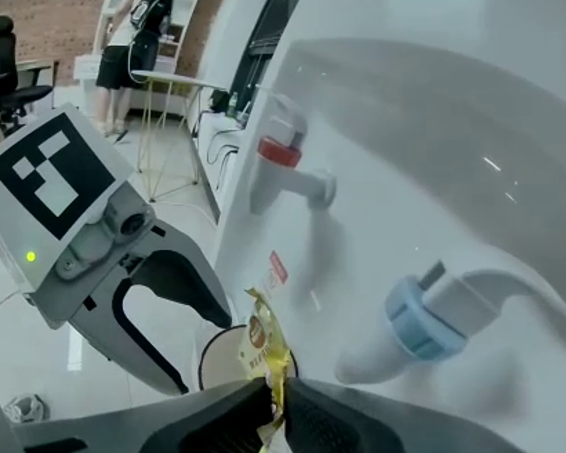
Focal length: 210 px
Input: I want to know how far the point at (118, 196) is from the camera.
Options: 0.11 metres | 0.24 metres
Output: 0.11 metres
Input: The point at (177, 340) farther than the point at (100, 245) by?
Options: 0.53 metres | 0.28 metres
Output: 0.53 metres
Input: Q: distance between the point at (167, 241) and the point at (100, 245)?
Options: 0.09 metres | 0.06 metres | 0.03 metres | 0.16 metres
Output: 0.06 metres
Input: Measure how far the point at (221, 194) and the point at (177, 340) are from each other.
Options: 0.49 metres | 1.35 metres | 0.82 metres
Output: 0.82 metres
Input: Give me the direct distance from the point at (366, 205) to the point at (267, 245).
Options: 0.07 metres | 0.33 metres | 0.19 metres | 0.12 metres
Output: 0.12 metres
